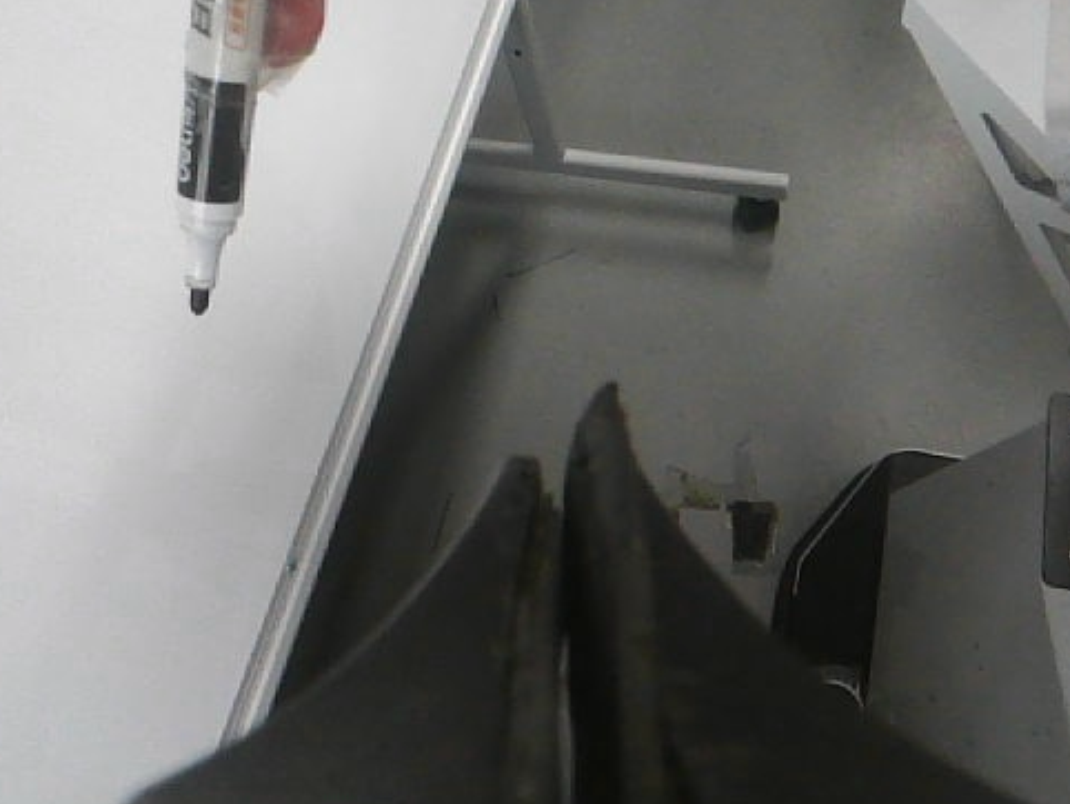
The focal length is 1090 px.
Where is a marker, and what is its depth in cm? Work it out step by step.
Pixel: (223, 38)
Edge pixels: (184, 101), (255, 107)
Span in pixels = sqrt((255 - 184)**2 + (107 - 101)**2) = 71 px
Physical span ~ 1.4 cm
Depth = focal length * physical span / span in pixels = 1090 * 1.4 / 71 = 21.5 cm
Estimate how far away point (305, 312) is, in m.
0.517
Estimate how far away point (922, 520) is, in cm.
86.3
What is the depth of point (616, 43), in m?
1.620
